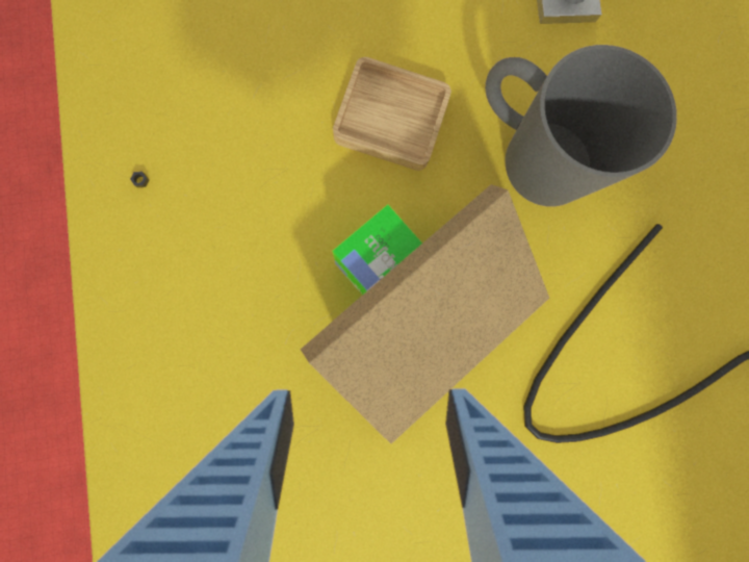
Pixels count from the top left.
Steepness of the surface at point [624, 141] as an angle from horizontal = 85 deg
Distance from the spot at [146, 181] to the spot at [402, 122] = 18.0 cm
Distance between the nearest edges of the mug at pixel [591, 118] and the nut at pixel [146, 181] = 23.2 cm
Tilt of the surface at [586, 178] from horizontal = 86 deg
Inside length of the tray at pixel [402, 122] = 6.2 cm
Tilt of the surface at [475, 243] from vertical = 50 deg
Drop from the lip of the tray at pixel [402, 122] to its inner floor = 0.8 cm
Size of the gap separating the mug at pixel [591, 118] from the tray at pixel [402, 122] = 2.6 cm
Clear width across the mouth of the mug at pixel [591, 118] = 7.2 cm
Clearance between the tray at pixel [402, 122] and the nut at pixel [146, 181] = 12.9 cm
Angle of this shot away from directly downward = 8 deg
